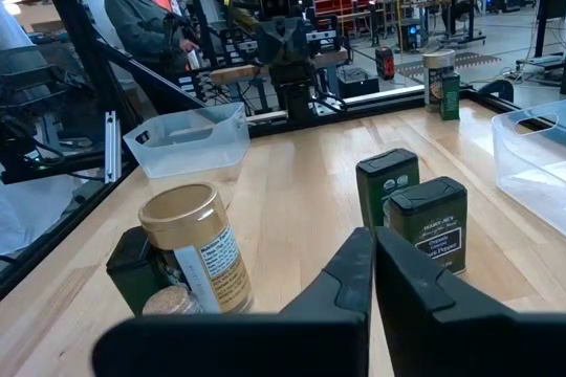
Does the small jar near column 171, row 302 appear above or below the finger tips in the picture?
below
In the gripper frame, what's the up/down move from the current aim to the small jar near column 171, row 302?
down 9.7 centimetres
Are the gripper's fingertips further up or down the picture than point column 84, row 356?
up
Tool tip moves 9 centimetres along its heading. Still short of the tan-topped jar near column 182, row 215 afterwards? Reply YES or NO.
YES
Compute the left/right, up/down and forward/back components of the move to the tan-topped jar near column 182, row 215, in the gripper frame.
left 11.6 centimetres; down 4.4 centimetres; forward 11.6 centimetres
